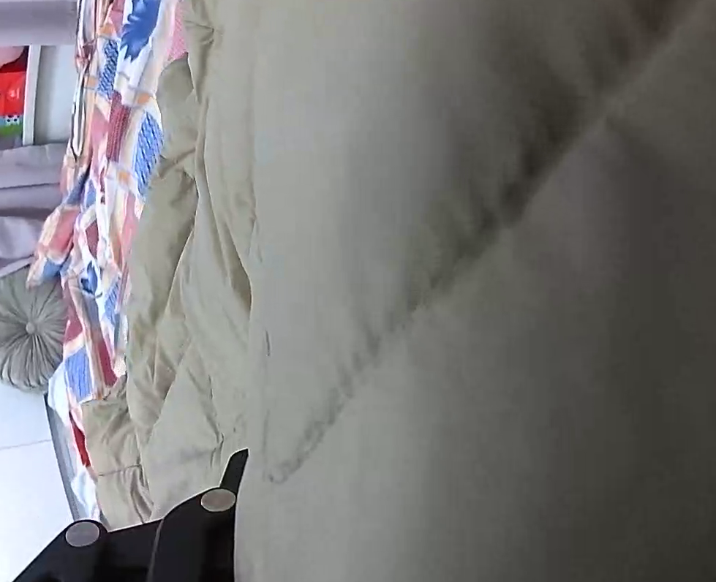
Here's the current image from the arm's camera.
1. Need depth of point (57, 446) from the camera. Measure in mm.
About 986 millimetres.
2. Determine whether point (34, 35) or point (35, 97) is closer to the camera.
Point (34, 35).
3. Can you estimate how far point (1, 213) is from point (35, 97) (mm)?
About 345 millimetres.
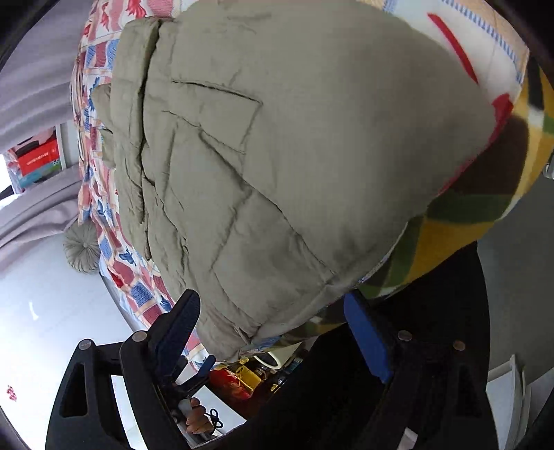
4. Need depth of point (132, 81) from the camera. Measure in mm.
About 190 millimetres.
5. Determine whether point (198, 156) or point (257, 65) is closer to the camera.
Point (257, 65).
6. Can you estimate how far point (198, 156) is from point (132, 81) (mm)?
About 211 millimetres.
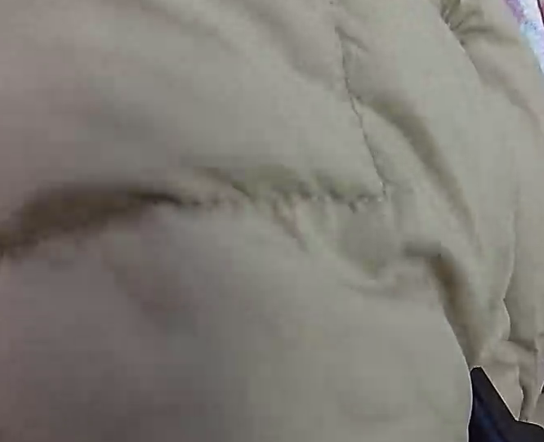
7. Need depth of point (174, 55) from the camera. Measure in mm.
About 82 millimetres.
8. Can you estimate how far point (134, 73) is from point (393, 88) (mm)?
About 47 millimetres.
